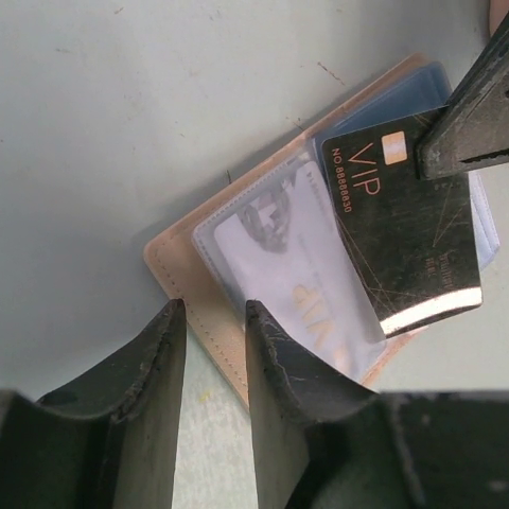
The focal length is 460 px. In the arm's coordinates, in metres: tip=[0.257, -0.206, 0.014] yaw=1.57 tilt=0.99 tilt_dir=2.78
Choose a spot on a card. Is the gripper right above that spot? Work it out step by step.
Card: at (405, 214)
Going straight down, the gripper lands at: (202, 308)
Offset right in the picture ~ 0.076 m
Offset up in the picture ~ 0.033 m
Picture right, in the arm's axes = (cos(yaw), sin(yaw)) = (cos(1.57), sin(1.57)) = (0.001, 1.000)
Picture up, in the arm's axes = (-sin(yaw), cos(yaw)) = (-1.000, 0.001)
Move = offset right * picture right + offset up * picture up = 0.076 * (0.001, 1.000) + 0.033 * (-1.000, 0.001) = (-0.033, 0.076) m
Target = tip + move = (0.257, -0.206) + (-0.033, 0.076) = (0.224, -0.130) m
Distance to move = sqrt((-0.033)**2 + 0.076**2) = 0.083 m
Lined up (within 0.02 m)? 0.083 >= 0.02, so no
